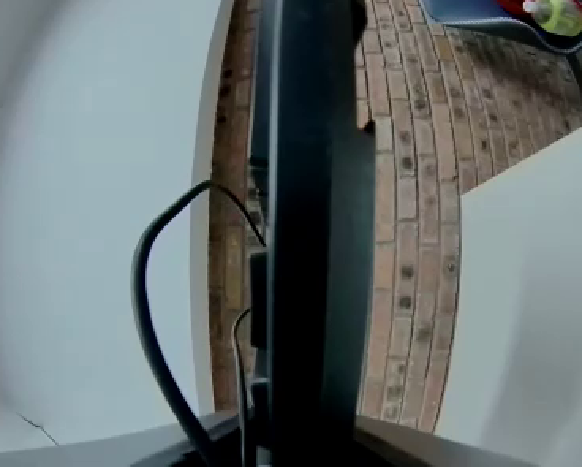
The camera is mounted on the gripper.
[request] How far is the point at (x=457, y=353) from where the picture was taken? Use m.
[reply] Roughly 0.574 m.
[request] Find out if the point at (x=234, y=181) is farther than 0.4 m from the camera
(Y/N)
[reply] Y
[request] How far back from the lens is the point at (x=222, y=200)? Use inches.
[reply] 31.9 in, roughly.
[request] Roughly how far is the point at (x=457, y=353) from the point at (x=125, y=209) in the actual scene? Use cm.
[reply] Just about 111.4 cm.
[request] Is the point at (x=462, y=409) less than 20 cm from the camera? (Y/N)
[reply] N
